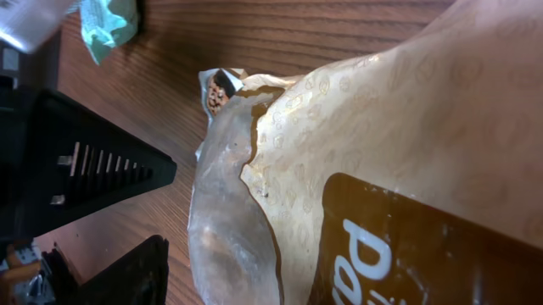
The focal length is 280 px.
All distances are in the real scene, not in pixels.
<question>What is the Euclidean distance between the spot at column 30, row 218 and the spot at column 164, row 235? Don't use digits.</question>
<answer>Six inches</answer>
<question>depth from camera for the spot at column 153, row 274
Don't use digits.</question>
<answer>Three inches</answer>
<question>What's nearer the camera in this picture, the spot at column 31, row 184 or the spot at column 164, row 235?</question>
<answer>The spot at column 31, row 184</answer>
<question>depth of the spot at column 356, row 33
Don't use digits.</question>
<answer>Six inches</answer>
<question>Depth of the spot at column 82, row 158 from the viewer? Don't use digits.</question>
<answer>Six inches</answer>
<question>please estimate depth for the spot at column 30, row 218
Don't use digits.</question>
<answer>Five inches</answer>
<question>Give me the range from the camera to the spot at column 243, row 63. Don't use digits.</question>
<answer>Eight inches</answer>
